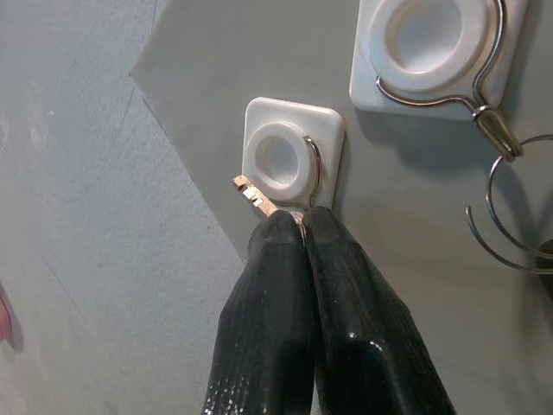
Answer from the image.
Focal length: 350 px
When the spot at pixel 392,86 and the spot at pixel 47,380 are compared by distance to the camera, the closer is the spot at pixel 392,86.
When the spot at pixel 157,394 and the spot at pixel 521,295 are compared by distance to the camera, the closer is the spot at pixel 521,295.
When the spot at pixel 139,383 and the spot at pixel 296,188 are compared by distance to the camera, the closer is the spot at pixel 296,188.
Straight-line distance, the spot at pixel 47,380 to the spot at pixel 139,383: 22.0 cm.
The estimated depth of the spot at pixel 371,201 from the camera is 10.5 cm.
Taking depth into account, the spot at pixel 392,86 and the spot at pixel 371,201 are 3.4 cm apart.
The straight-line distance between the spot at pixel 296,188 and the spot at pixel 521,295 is 6.8 cm.
